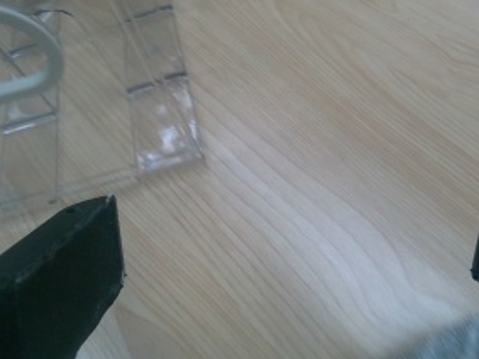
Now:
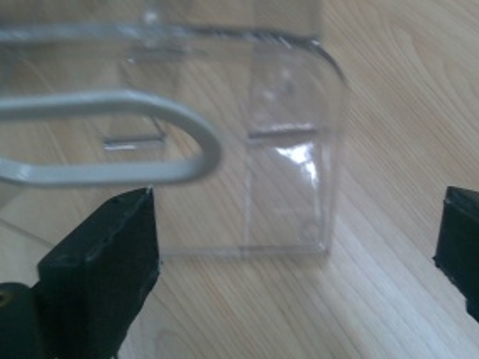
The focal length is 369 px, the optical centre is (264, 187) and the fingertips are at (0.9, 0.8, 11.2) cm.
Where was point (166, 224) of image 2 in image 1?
[69, 163]
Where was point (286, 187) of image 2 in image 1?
[163, 121]
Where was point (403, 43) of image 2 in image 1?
[266, 3]
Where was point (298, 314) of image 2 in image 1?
[189, 218]
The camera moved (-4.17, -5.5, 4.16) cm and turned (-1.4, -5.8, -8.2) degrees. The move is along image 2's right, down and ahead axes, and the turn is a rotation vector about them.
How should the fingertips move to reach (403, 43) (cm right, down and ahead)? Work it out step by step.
In image 1: (266, 3)
Lens distortion: small
With the camera's turn undone = (266, 3) rotated by (1.4, 5.8, 8.2) degrees = (331, -5)
Parallax in x = 331 − 403 = -72 px
Pixels from centre = 331 − 264 = 67 px
Depth = (focal length × move right − pixels from centre × move ahead) ÷ parallax = (369 × (-4.17) − 67 × 4.16) ÷ (-72) = (-1538.73 − 278.72) ÷ (-72) = -1817.45 ÷ (-72) = 25.2 cm
Right of the camera ≈ 9.7 cm
Down from the camera ≈ -10.0 cm
Offset = (right, down, depth) − fingertips = (9.7, -10.0, 25.2) − (0.9, 0.8, 11.2) = (8.8, -10.8, 14.0) cm
Between the fingers? no
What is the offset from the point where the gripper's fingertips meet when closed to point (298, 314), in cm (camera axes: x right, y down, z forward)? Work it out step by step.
In image 1: (189, 218)
Lens distortion: small
With the camera's turn undone = (189, 218) rotated by (1.4, 5.8, 8.2) degrees = (224, 200)
Parallax in y = 200 − 314 = -114 px
Pixels from centre = 200 − 187 = 13 px
Depth = (focal length × move down − pixels from centre × move ahead) ÷ parallax = (369 × (-5.5) − 13 × 4.16) ÷ (-114) = (-2029.5 − 54.08) ÷ (-114) = -2083.58 ÷ (-114) = 18.3 cm
Right of the camera = (x − centre x) × depth ÷ focal length = (298 − 264) × 18.3 ÷ 369 = 1.7 cm
Down from the camera = (y − centre y) × depth ÷ focal length = (314 − 187) × 18.3 ÷ 369 = 6.3 cm
Offset = (right, down, depth) − fingertips = (1.7, 6.3, 18.3) − (0.9, 0.8, 11.2) = (0.8, 5.5, 7.1) cm
Between the fingers? no
